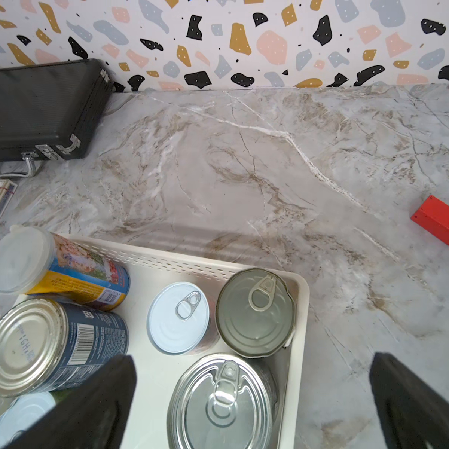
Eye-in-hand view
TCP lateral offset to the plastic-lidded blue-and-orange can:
21 cm to the left
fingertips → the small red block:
34 cm
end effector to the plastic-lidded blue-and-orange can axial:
15 cm
